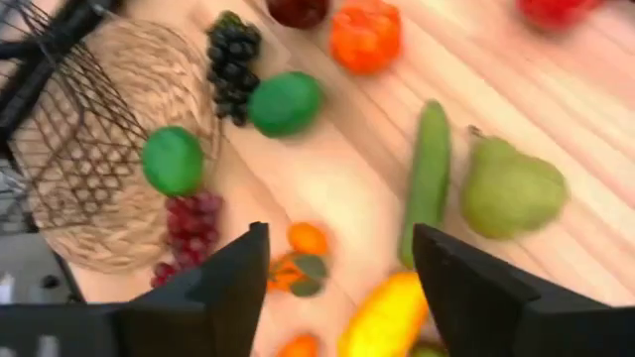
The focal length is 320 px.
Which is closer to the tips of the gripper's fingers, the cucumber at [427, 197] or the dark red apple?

the cucumber

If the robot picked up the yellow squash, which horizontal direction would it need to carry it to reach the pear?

right

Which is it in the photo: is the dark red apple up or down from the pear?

up

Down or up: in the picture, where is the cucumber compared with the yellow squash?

up

